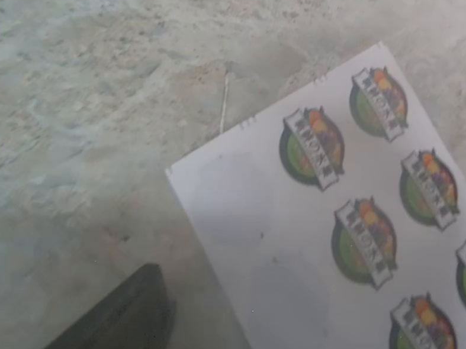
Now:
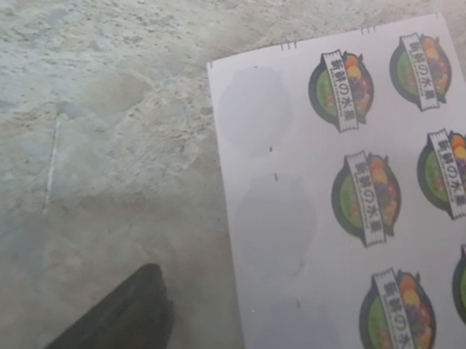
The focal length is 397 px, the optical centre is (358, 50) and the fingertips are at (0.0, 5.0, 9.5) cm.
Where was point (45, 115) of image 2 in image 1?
[215, 71]
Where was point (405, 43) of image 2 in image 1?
out of view
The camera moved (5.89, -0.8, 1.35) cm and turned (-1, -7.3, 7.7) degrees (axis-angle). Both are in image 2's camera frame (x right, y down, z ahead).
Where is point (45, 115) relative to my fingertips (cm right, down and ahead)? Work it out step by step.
Same point in image 1: (215, 71)
Lens distortion: small
Corrected for the turn = (215, 71) rotated by (1, 7.3, -7.7) degrees = (273, 78)
Disparity in x = 273 - 45 = 228 px
Pixels from centre = 273 - 358 = -85 px
Depth = (focal length * move right - pixels from centre * move ahead) / disparity = (397 * 5.89 - (-85) * 1.35) / 228 = (2338.33 - (-114.75)) / 228 = 2453.08 / 228 = 10.8 cm
Right of the camera ≈ -8.5 cm
Down from the camera ≈ 1.6 cm
Offset = (right, down, depth) - fingertips = (-8.5, 1.6, 10.8) - (0.0, 5.0, 9.5) = (-8.5, -3.4, 1.3) cm
Is that point where the fingertips would close? no
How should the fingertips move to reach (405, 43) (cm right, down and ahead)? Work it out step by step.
Same point in image 1: out of view, so can't triangulate
Depth by eye ≈ 12.3 cm
Right of the camera = (x - centre x) * depth / focal length = (405 - 358) * 12.3 / 397 = 1.5 cm
Down from the camera = (y - centre y) * depth / focal length = (43 - 50) * 12.3 / 397 = -0.2 cm
Offset = (right, down, depth) - fingertips = (1.5, -0.2, 12.3) - (0.0, 5.0, 9.5) = (1.5, -5.2, 2.8) cm
Is that point where the fingertips would close? no
